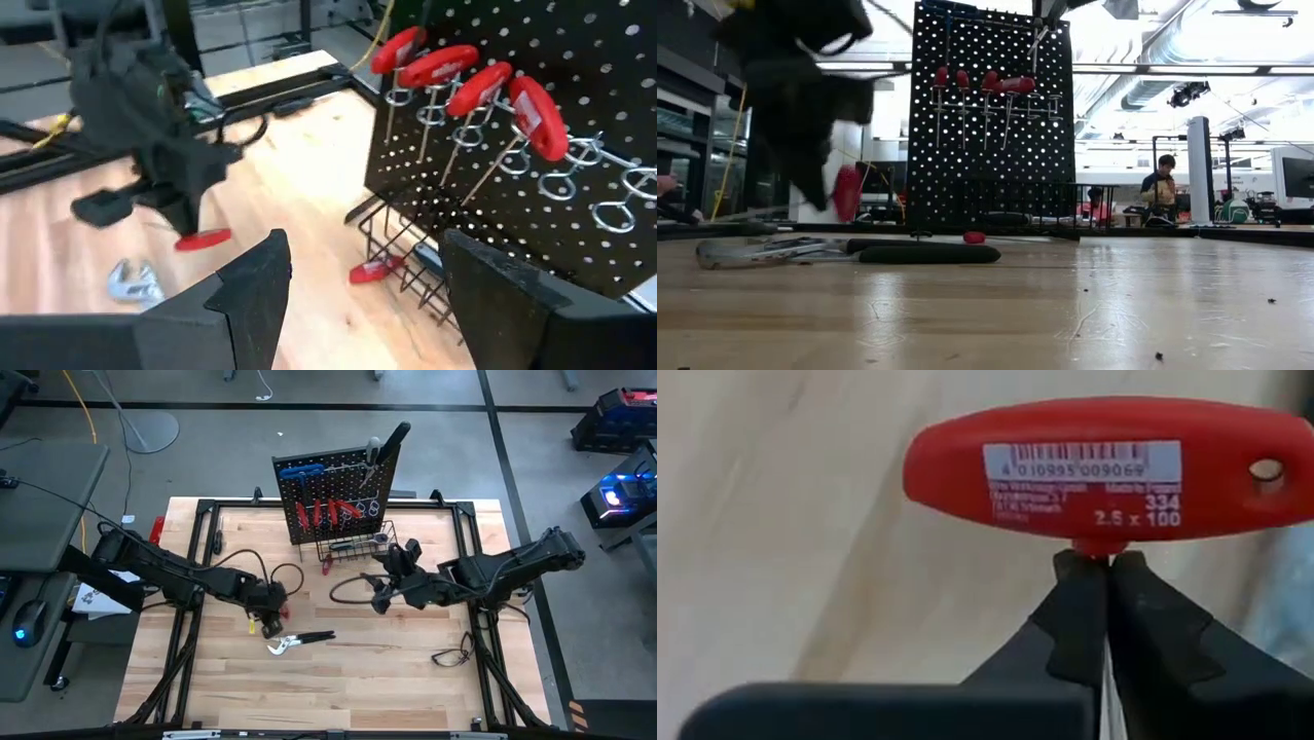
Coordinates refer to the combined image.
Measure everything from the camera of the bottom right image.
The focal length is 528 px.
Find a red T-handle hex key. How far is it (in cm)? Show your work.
Location: (1120, 481)
Opposite edges: (1119, 399), (1124, 546)
Size in the image = sqrt((1124 - 1119)^2 + (546 - 399)^2) = 147 px
Physical size ≈ 2.5 cm
Depth = focal length * physical size / size in the image = 528 * 2.5 / 147 = 9.0 cm
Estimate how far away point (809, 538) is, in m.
0.13
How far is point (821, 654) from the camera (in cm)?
13.1
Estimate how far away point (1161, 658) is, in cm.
6.7
